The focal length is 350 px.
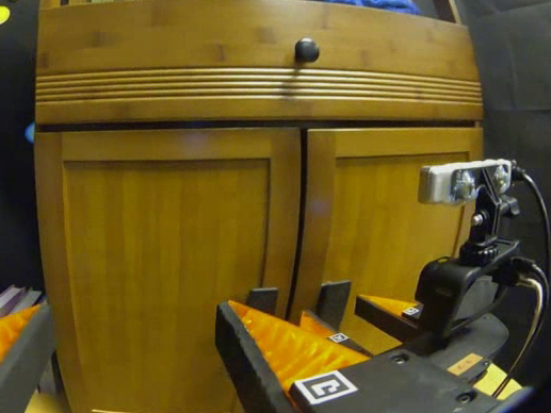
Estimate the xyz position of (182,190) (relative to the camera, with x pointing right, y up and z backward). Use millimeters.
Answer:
(-92, 18, -329)

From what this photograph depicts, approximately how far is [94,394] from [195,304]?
0.776ft

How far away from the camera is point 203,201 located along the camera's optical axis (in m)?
0.338

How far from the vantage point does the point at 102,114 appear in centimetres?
28.1

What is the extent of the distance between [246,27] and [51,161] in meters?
0.256

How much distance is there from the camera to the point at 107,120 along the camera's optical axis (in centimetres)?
28.3

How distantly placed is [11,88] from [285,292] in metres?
0.742

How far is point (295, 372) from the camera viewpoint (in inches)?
3.99

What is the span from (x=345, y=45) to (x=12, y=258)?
2.853ft

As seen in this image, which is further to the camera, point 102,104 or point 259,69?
point 259,69

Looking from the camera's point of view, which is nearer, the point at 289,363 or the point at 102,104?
the point at 289,363

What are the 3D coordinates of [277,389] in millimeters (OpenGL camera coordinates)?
(7, -61, -90)

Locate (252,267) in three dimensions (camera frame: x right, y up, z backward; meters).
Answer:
(-0.022, -0.076, -0.373)

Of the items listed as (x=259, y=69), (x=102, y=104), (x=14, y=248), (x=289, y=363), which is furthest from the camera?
(x=14, y=248)

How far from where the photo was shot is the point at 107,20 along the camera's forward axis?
263mm

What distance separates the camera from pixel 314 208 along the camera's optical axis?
1.202ft

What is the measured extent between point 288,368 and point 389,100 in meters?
0.339

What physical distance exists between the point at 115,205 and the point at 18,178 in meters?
0.521

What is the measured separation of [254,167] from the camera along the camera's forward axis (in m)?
0.344

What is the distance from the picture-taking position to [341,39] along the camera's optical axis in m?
0.332

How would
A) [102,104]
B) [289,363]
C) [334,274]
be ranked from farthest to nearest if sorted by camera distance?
[334,274] → [102,104] → [289,363]

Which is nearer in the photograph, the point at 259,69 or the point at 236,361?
the point at 236,361

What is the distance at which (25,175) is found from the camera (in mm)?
619
